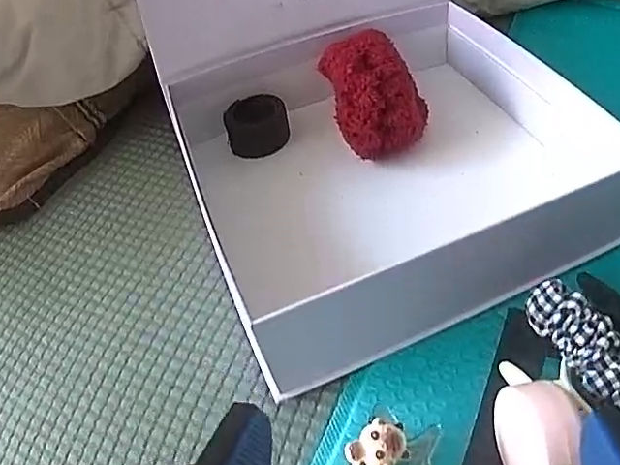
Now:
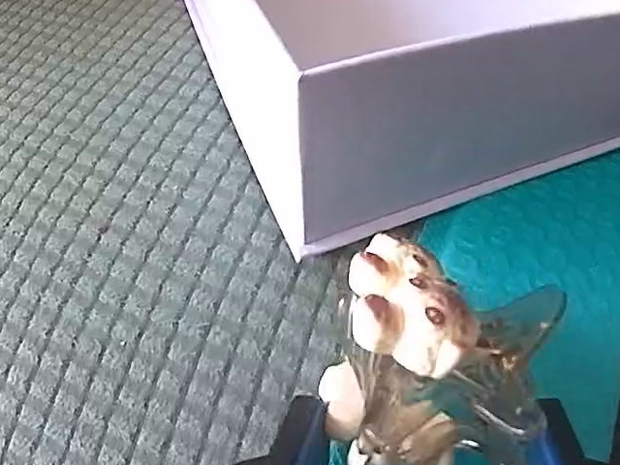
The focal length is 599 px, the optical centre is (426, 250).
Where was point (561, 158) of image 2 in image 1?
[437, 325]
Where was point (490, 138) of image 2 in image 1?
[375, 327]
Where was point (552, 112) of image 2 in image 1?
[415, 305]
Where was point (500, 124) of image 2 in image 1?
[378, 319]
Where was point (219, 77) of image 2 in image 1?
[231, 289]
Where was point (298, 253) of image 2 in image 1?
[277, 398]
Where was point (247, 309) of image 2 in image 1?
hidden
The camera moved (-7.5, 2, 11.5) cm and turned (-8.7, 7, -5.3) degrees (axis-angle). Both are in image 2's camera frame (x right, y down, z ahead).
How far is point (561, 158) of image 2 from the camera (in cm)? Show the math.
Same point in image 1: (437, 325)
Lens distortion: small
With the camera's turn undone = (437, 325) rotated by (8.7, -7, 5.3) degrees = (361, 231)
Parallax in x = 361 − 561 = -200 px
Pixels from centre = 361 − 426 = -65 px
Depth = (focal length × move right − pixels from centre × move ahead) ÷ parallax = (599 × (-7.5) − (-65) × 11.5) ÷ (-200) = (-4492.5 − (-747.5)) ÷ (-200) = -3745 ÷ (-200) = 18.7 cm
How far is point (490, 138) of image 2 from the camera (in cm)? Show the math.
Same point in image 1: (375, 327)
Lens distortion: small
With the camera's turn undone = (375, 327) rotated by (8.7, -7, 5.3) degrees = (298, 228)
Parallax in x = 298 − 490 = -192 px
Pixels from centre = 298 − 426 = -128 px
Depth = (focal length × move right − pixels from centre × move ahead) ÷ parallax = (599 × (-7.5) − (-128) × 11.5) ÷ (-192) = (-4492.5 − (-1472)) ÷ (-192) = -3020.5 ÷ (-192) = 15.7 cm
